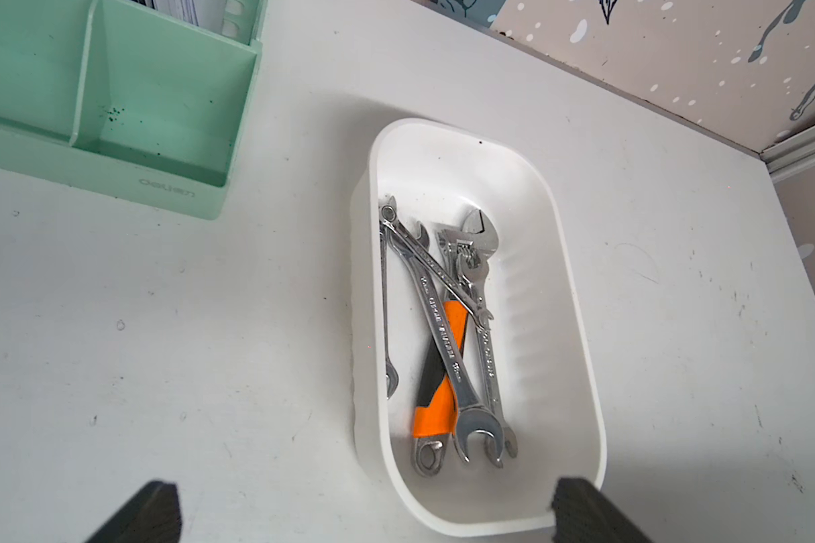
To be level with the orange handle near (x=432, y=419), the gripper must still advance 16.3 centimeters.
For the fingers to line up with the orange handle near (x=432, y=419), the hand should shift 4.4 centimeters to the right.
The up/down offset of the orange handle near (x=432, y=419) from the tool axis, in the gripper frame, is 15.5 centimeters down.
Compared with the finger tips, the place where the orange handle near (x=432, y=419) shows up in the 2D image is higher.
